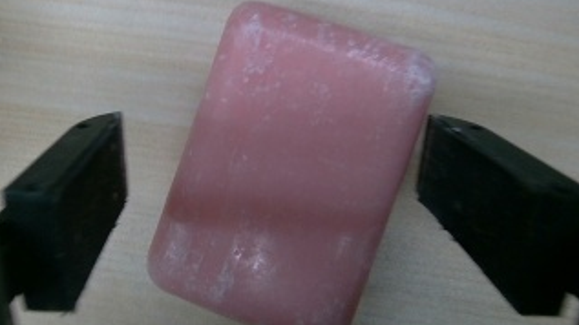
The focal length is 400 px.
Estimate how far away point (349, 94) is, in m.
0.09
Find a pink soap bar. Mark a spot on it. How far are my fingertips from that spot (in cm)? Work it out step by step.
Where the fingertips would meet: at (268, 134), depth ≈ 11.2 cm
Pink soap bar: at (311, 117), depth ≈ 8.6 cm
Forward = object depth - fingertip depth = 8.6 - 11.2 = -2.6 cm
Right of the fingertips ≈ 0.7 cm
Down from the fingertips ≈ -0.5 cm
Distance = √(forward² + right² + down²) = √((-2.6)² + 0.7² + (-0.5)²) = 2.7 cm
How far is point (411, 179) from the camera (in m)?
0.12
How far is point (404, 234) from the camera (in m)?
0.12
